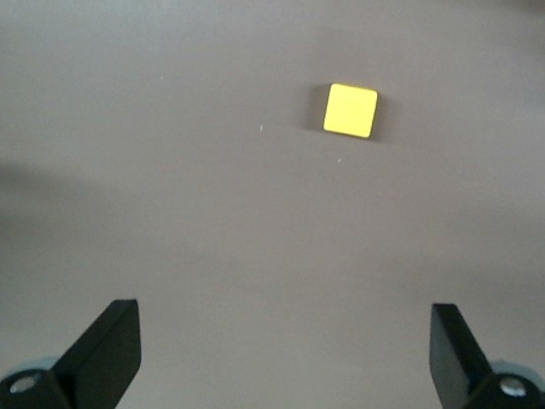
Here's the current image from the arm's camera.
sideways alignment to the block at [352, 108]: 45 millimeters to the right.
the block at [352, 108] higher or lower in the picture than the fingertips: Higher.
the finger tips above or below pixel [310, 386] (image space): Above.
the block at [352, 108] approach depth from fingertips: 368 millimeters.
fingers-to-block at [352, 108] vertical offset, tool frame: 46 millimeters up.
